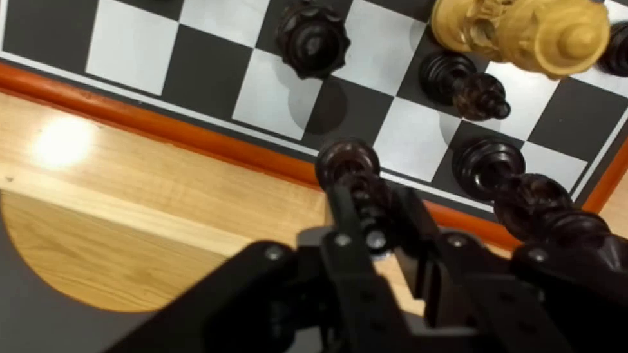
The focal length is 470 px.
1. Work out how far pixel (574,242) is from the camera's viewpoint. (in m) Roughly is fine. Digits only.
0.19
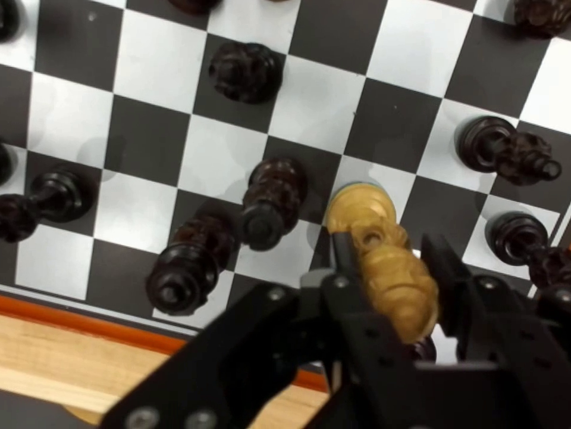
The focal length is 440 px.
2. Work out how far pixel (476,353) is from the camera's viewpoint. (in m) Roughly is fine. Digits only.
0.11
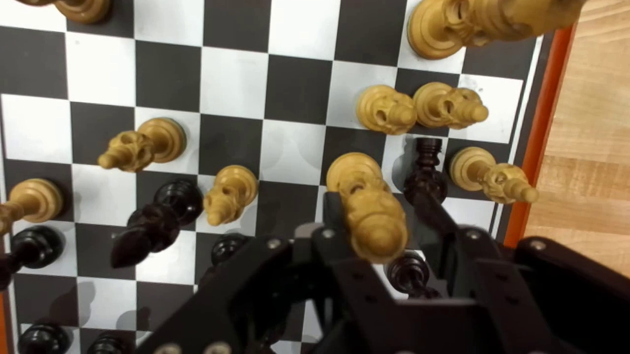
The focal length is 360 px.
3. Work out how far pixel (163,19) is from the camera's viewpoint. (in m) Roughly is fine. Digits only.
0.21
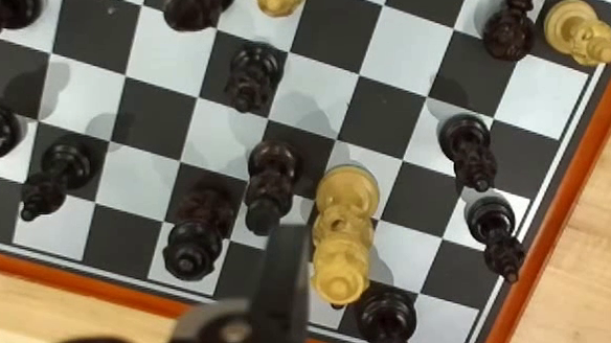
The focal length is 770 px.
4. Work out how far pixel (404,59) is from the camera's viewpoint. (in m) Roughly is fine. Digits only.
0.41
